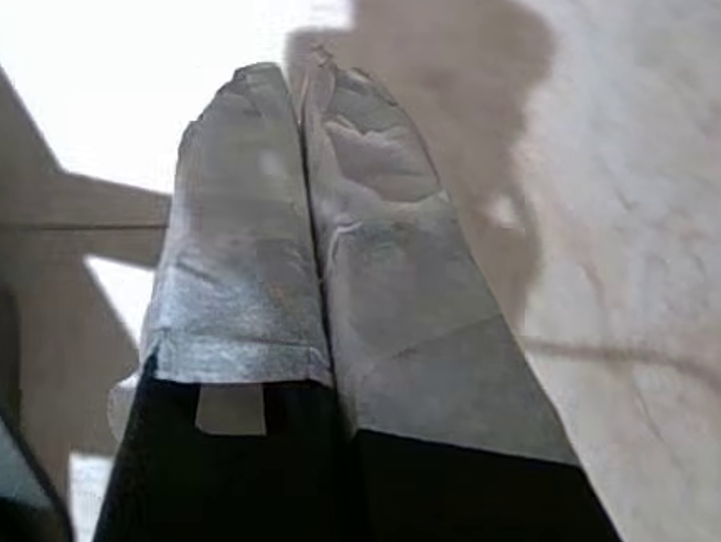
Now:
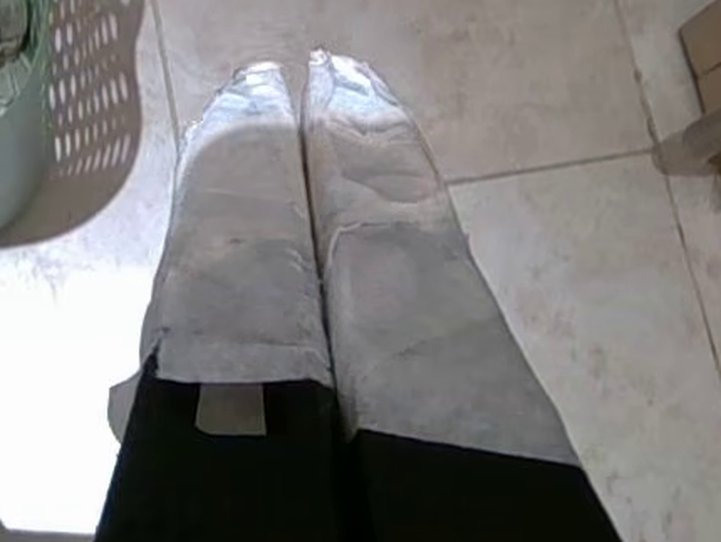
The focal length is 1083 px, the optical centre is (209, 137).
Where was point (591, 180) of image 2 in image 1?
out of view
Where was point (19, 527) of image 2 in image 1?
[81, 174]
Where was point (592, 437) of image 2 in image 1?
[685, 194]
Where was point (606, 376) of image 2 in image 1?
[716, 135]
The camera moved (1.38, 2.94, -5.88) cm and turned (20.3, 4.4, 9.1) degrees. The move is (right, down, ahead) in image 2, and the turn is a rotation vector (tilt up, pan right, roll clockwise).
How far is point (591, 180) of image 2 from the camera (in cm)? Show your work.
Same point in image 1: out of view, so can't triangulate
Depth ≈ 73.3 cm
